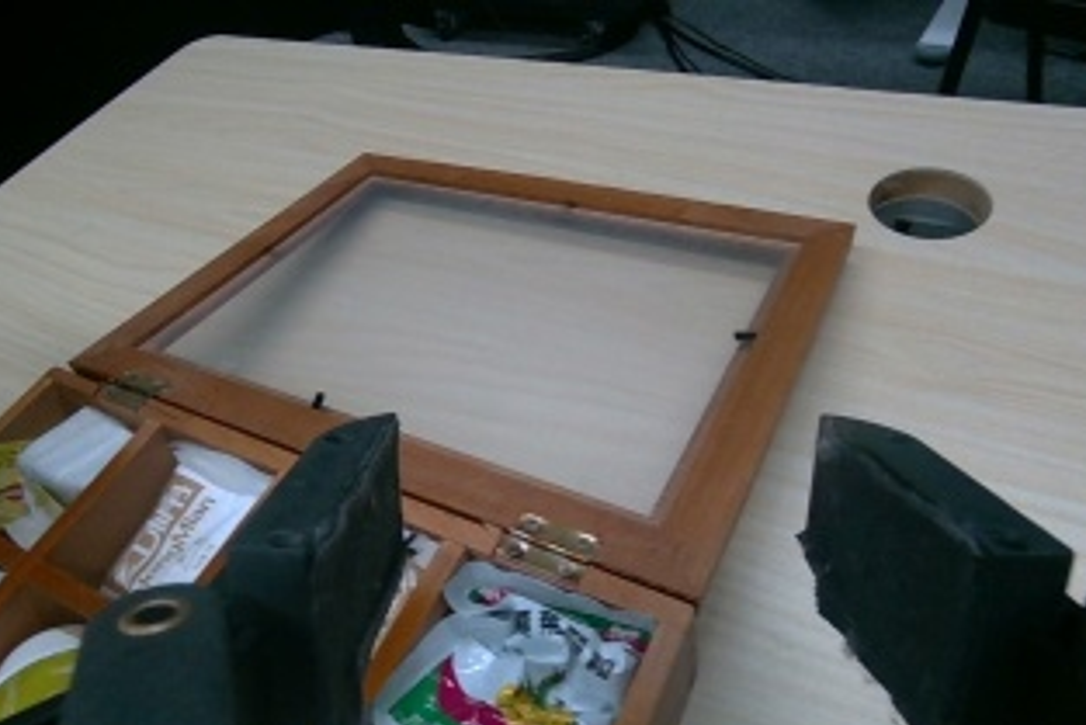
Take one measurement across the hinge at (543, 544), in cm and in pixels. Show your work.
Actual span: about 2.6 cm
Opposite edges: (503, 531), (592, 561)
Span in the image = sqrt((592 - 503)^2 + (561 - 531)^2) = 94 px
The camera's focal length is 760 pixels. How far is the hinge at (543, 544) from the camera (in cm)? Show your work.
Depth = focal length * actual span / span in the image = 760 * 2.6 / 94 = 21.0 cm
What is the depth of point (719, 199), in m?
0.358
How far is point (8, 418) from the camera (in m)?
0.276
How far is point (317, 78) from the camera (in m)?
0.510
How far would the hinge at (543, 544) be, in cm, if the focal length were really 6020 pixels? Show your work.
Depth = focal length * actual span / span in the image = 6020 * 2.6 / 94 = 166.5 cm
